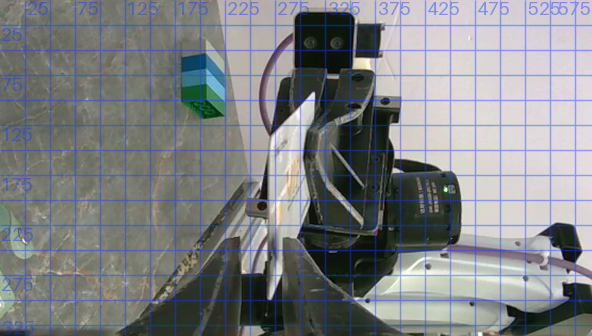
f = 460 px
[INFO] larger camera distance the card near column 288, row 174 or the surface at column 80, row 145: The surface at column 80, row 145
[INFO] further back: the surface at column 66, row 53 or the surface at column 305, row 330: The surface at column 66, row 53
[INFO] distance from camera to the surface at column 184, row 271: 49.7 centimetres
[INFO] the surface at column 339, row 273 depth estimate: 38.1 centimetres
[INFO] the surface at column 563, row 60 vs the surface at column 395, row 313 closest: The surface at column 395, row 313
